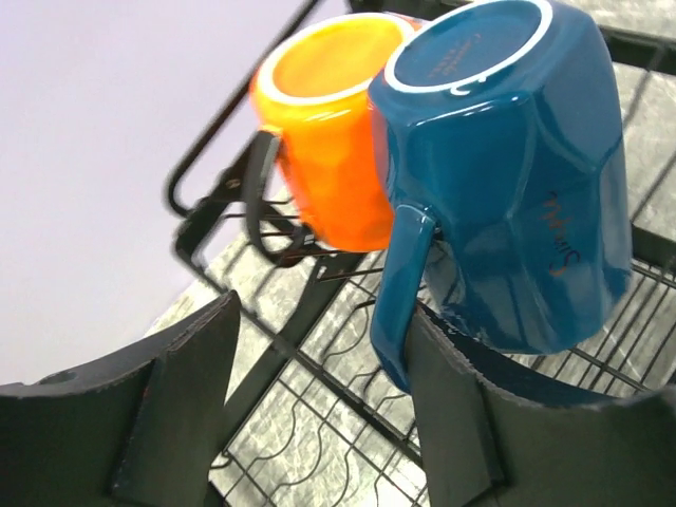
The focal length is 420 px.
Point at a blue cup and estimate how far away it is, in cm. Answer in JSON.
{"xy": [496, 113], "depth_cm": 9.7}
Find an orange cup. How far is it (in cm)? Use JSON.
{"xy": [308, 87], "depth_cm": 17.3}
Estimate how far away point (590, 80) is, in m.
0.10
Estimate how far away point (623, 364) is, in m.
0.34
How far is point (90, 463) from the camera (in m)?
0.06
